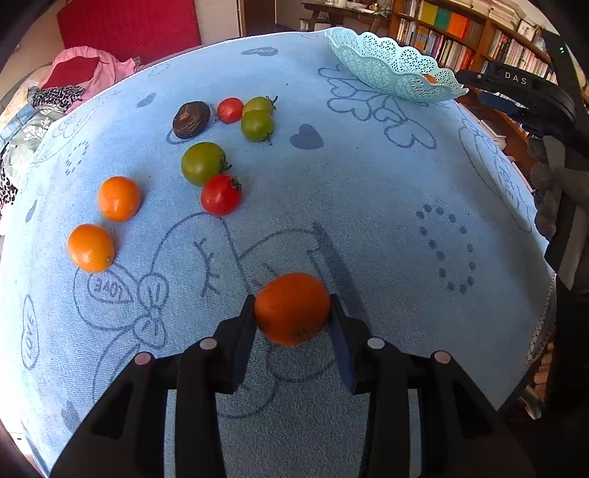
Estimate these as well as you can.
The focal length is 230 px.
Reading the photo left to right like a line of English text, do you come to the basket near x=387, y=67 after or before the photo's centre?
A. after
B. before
A
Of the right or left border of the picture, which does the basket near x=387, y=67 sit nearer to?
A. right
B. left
A
